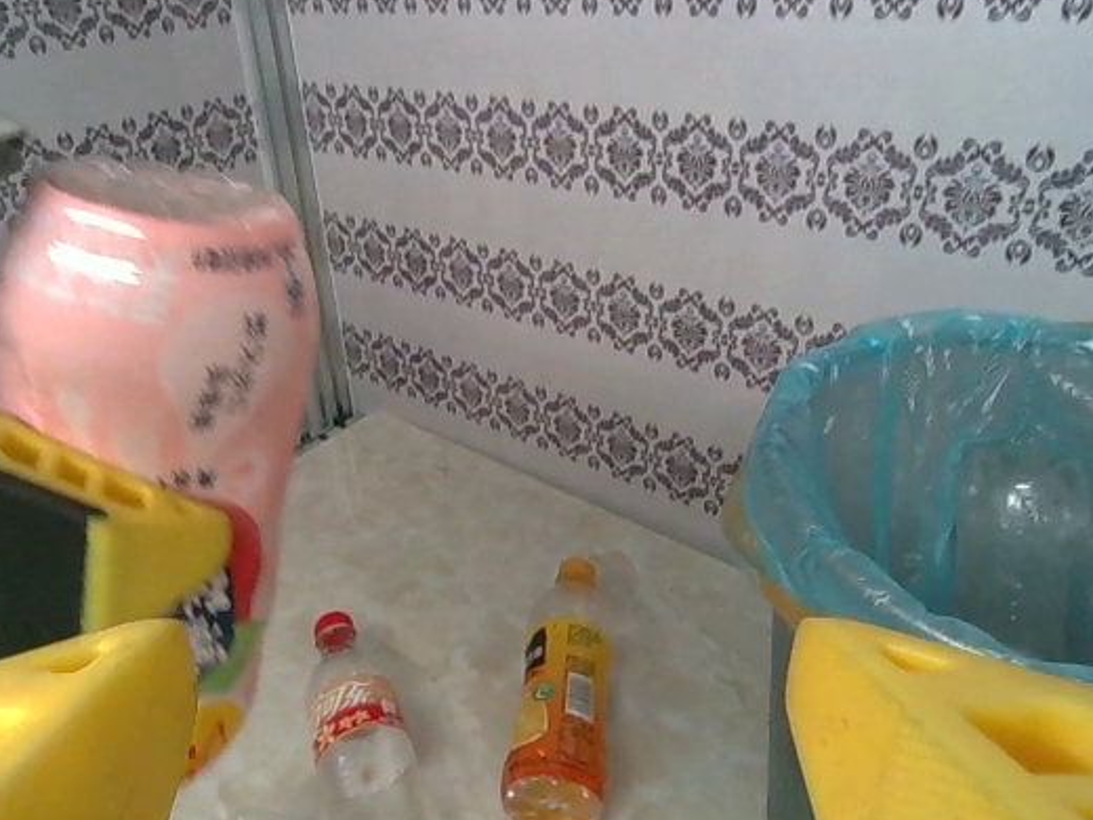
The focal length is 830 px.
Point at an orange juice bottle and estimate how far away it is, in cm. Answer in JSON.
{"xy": [555, 779], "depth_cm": 47.9}
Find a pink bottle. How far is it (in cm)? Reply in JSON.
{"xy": [154, 326], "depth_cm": 17.7}
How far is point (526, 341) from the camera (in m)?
0.776
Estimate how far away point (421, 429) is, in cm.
93.1
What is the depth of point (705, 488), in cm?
70.6
